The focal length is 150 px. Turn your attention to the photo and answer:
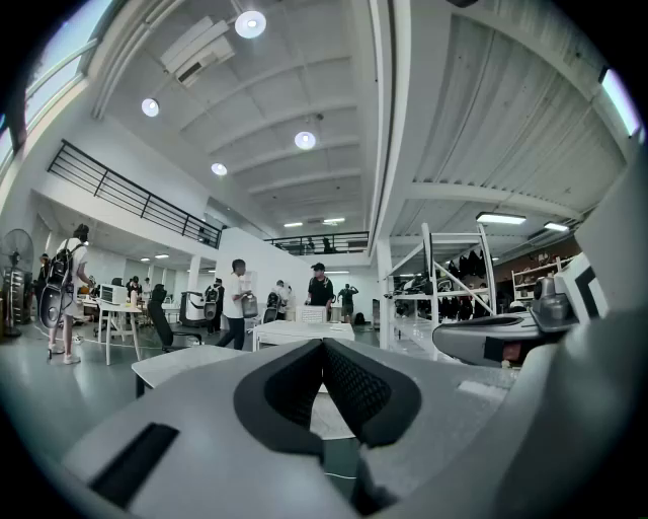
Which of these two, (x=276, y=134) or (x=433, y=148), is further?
(x=276, y=134)

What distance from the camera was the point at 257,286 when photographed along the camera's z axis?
437.0 cm

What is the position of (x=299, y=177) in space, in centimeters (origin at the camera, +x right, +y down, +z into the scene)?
(-97.2, -335.8, 573.7)

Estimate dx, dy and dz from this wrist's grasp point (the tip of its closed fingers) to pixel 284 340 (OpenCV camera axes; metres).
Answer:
(-0.170, 0.277, 0.473)

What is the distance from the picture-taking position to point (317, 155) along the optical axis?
4762mm

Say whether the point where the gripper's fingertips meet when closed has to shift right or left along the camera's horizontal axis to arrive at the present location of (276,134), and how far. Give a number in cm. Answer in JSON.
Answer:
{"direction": "left", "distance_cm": 150.7}

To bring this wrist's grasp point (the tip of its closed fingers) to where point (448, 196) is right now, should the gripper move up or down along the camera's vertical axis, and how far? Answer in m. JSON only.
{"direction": "up", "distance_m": 0.938}

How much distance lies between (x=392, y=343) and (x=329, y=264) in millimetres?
3529

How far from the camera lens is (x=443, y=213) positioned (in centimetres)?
247.5

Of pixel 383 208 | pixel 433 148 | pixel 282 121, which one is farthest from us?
pixel 282 121

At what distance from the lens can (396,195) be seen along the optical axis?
5.664 feet

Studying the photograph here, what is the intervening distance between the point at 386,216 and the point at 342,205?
5335mm

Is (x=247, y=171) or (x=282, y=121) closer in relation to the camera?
(x=282, y=121)

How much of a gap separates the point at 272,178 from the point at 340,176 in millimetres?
2793

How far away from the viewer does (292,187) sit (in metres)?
6.14

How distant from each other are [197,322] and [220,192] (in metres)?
4.79

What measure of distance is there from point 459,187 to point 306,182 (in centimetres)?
547.9

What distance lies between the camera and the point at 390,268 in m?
3.01

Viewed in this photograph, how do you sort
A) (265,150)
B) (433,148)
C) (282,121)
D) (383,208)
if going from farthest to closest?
(265,150), (282,121), (383,208), (433,148)

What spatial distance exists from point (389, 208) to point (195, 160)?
6390mm

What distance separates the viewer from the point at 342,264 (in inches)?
219.69

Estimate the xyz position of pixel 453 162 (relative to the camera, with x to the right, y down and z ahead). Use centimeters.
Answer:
(162.1, -122.3, 137.0)

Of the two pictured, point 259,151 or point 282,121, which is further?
point 259,151

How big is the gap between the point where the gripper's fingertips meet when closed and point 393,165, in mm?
1812

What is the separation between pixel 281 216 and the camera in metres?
8.06

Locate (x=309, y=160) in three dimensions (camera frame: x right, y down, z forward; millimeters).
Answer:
(-502, -3629, 4972)

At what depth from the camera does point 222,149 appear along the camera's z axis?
4.18m
